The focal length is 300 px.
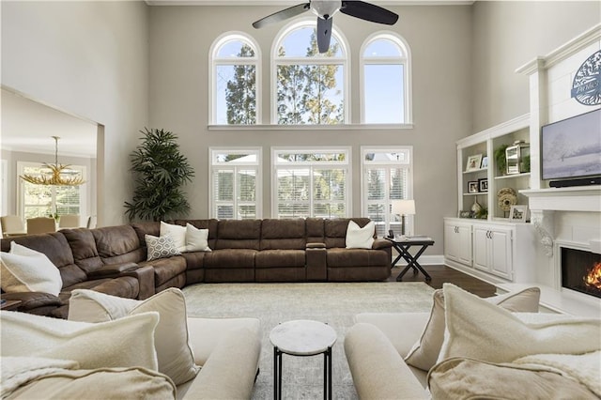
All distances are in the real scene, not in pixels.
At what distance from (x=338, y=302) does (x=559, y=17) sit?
4692 mm

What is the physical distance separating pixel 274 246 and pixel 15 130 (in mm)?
5710

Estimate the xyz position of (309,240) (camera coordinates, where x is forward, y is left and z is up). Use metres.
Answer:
(5.33, -0.16, -0.72)

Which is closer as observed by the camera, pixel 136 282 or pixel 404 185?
pixel 136 282

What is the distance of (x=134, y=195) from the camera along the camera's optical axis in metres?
5.55

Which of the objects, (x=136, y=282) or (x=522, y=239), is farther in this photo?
(x=522, y=239)

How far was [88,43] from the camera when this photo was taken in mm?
4332

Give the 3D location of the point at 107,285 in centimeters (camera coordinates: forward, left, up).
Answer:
(287, 183, -82)

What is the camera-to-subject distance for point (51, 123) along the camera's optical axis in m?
5.50

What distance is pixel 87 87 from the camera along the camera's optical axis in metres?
4.32

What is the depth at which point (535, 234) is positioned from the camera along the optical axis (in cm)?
399

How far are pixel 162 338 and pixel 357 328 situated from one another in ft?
2.97

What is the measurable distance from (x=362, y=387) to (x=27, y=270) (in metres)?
2.71

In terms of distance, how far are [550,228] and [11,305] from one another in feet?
17.0

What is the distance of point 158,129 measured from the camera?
6070 millimetres

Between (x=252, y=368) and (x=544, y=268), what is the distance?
13.8 feet

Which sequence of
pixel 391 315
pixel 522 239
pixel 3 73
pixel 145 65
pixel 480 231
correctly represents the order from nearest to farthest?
pixel 391 315 < pixel 3 73 < pixel 522 239 < pixel 480 231 < pixel 145 65

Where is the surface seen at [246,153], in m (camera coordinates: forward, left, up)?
(6.16, 1.10, 0.95)

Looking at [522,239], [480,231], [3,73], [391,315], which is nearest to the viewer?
[391,315]

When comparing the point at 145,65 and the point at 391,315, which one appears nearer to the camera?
the point at 391,315

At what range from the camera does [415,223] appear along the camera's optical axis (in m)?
6.04

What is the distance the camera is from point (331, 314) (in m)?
3.33

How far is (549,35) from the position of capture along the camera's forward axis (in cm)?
413
